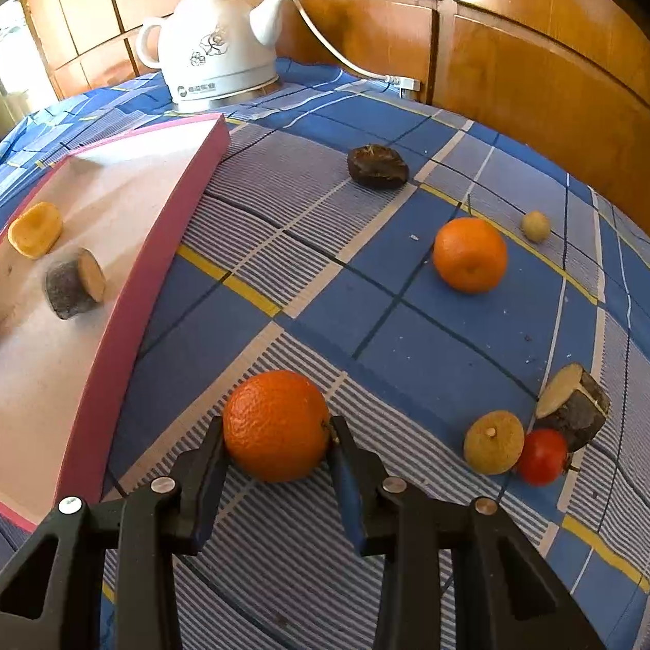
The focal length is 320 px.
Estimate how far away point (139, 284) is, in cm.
13.6
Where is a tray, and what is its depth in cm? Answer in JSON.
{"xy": [161, 228], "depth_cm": 14.8}
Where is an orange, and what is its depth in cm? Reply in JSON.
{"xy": [276, 426], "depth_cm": 9.5}
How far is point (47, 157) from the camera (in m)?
0.313
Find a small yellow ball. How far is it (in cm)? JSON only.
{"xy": [535, 227], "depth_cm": 15.7}
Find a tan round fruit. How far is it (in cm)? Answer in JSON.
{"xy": [493, 441], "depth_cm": 9.3}
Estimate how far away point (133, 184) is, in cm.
21.9
